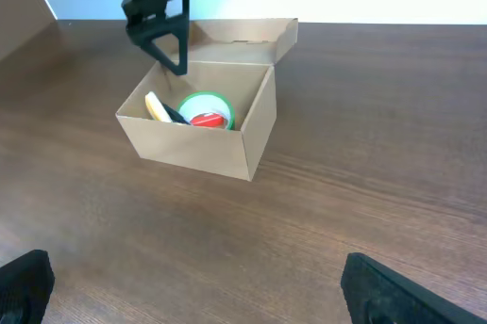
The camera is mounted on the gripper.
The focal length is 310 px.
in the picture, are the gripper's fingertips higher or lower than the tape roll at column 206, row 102 lower
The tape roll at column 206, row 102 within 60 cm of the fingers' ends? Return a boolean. true
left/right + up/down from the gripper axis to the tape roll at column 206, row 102 right 0.9 cm / down 5.3 cm
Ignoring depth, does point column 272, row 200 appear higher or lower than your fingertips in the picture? higher
